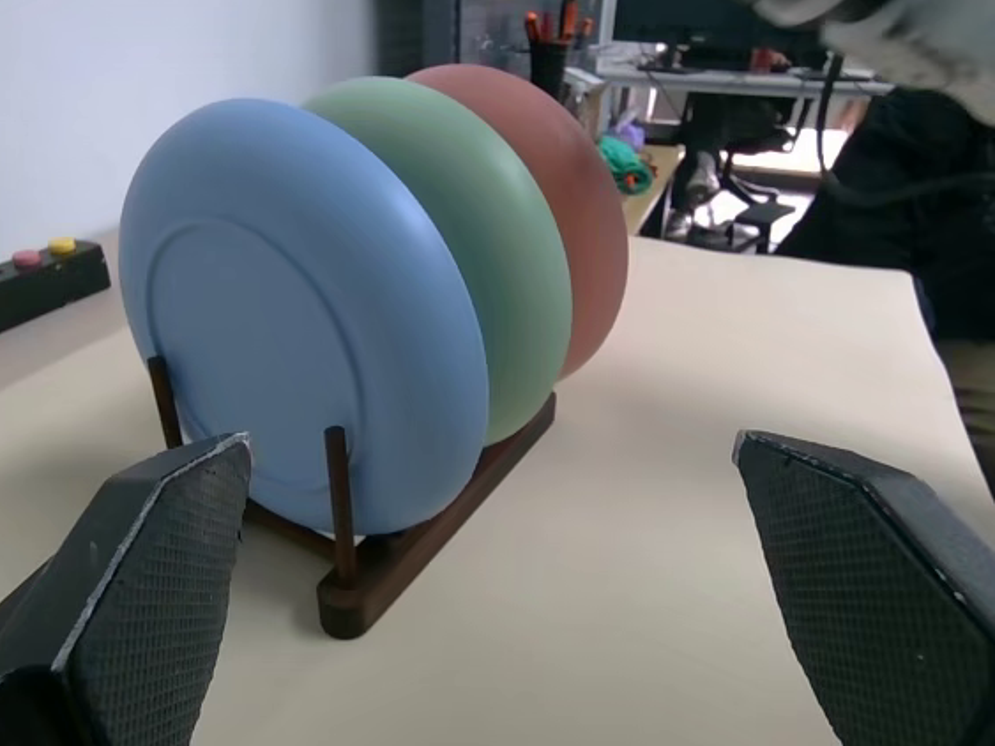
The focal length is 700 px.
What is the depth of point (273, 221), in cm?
24.6
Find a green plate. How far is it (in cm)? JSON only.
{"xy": [467, 175], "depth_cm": 27.3}
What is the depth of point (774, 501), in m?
0.09
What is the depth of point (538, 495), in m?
0.37
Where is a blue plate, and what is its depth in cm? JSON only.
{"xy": [294, 285], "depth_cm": 25.4}
